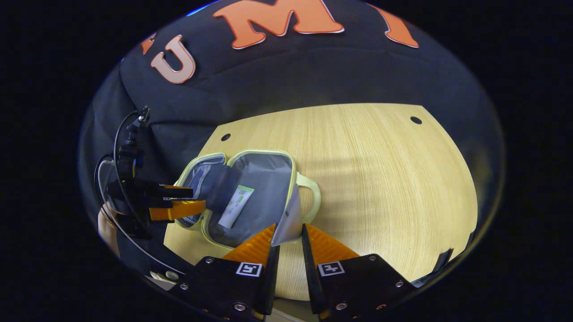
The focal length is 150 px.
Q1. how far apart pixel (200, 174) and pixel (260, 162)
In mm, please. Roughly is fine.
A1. 258 mm.

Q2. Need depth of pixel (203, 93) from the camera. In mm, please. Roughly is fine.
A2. 497 mm.

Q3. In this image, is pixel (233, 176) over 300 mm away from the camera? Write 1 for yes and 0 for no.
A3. 1

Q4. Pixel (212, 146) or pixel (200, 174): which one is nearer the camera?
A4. Pixel (200, 174).

